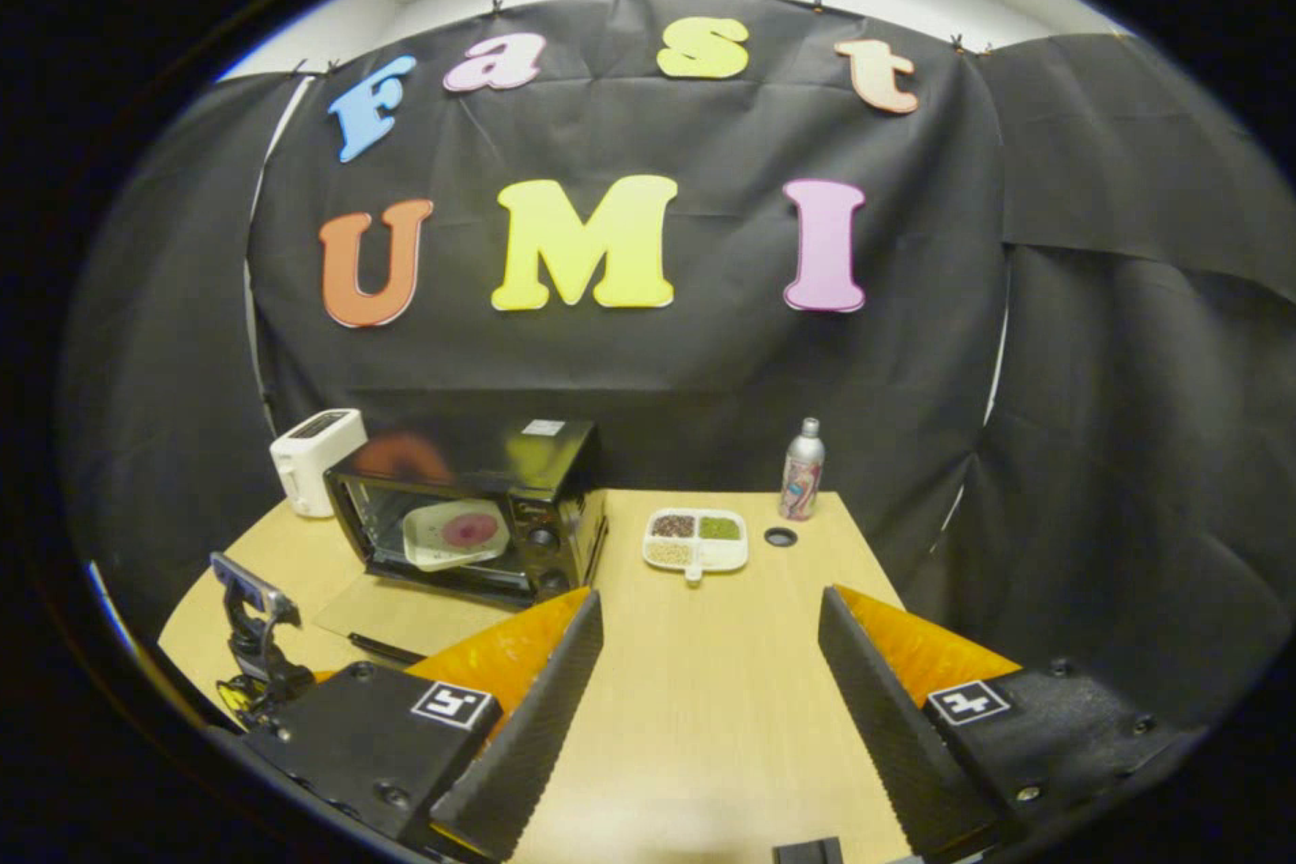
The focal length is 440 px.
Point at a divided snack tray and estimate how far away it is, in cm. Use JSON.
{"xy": [696, 538], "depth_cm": 64.3}
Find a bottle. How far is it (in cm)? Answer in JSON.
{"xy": [805, 453], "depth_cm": 68.0}
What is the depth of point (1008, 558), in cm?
73.2
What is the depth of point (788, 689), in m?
0.38
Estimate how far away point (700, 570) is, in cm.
57.1
